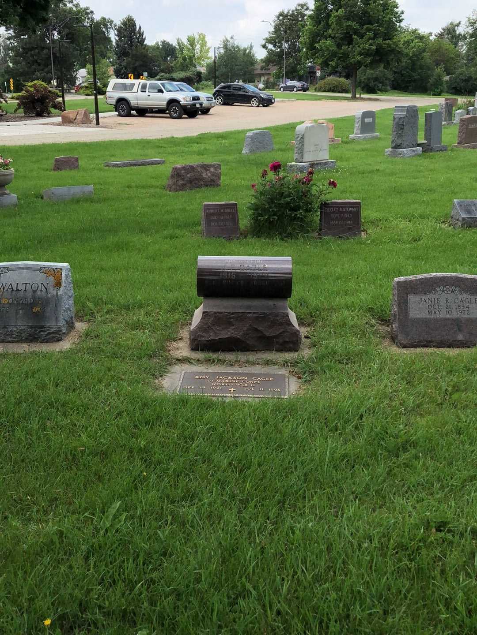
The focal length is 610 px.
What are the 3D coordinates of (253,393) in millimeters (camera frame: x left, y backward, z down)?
(-107, -4422, 550)

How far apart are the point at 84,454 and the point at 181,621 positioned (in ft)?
4.56

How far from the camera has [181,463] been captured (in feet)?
11.3

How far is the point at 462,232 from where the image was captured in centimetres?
863

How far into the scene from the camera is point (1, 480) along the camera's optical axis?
332 cm

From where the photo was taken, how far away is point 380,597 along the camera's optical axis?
2.54m

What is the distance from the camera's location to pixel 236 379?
15.3 feet

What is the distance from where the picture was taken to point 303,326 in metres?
5.66

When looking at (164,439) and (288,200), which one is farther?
(288,200)

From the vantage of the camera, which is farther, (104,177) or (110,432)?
(104,177)

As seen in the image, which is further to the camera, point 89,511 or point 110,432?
point 110,432

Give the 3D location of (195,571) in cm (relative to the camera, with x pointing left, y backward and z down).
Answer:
(19, -264, 110)

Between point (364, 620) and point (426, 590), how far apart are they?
337mm

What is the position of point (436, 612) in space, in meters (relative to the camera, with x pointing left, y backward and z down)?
(-0.80, -2.47, 1.20)

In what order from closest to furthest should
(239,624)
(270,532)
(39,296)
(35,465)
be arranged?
(239,624), (270,532), (35,465), (39,296)

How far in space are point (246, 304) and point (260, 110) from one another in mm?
34850

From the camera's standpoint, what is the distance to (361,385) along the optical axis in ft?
14.4

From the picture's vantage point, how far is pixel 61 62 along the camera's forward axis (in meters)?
35.4

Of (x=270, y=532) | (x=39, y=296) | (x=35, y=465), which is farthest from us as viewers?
(x=39, y=296)

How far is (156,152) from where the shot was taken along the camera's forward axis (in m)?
18.9

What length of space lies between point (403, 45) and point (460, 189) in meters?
43.2

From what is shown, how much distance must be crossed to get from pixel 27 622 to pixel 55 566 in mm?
310

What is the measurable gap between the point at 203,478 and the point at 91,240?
5946mm
